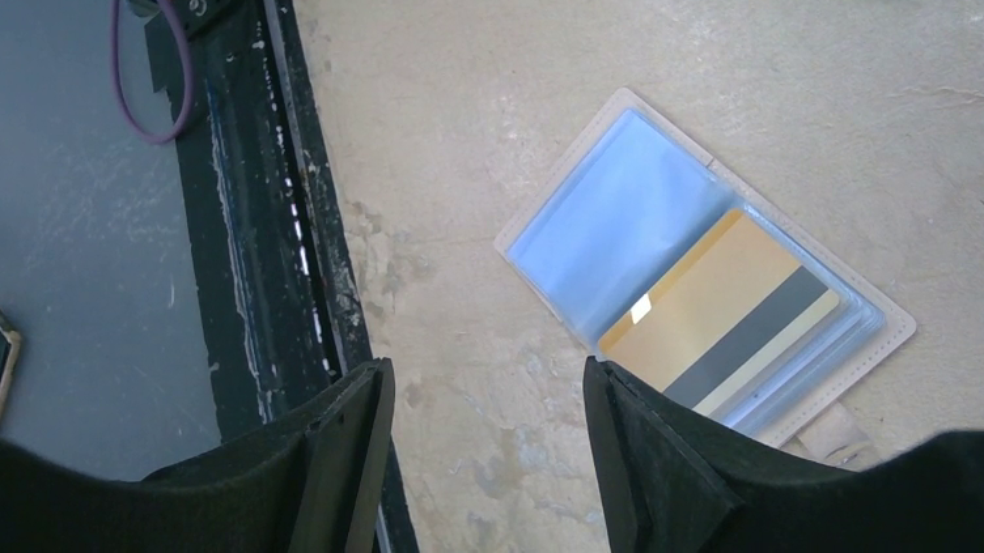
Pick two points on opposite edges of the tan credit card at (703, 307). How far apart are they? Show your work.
Real size ≈ 5.2 cm
Edge pixels: (668, 272), (763, 367)
Size in pixels = √((763 − 668)² + (367 − 272)²) = 134 px
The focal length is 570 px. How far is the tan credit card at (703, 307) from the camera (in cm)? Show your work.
Distance = focal length × real size ÷ size in pixels = 570 × 5.2 ÷ 134 = 22.1 cm
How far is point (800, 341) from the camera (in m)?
0.213
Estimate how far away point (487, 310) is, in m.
0.307
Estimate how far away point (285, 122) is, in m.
0.398
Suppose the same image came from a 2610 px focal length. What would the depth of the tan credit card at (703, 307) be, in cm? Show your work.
Distance = focal length × real size ÷ size in pixels = 2610 × 5.2 ÷ 134 = 101.3 cm
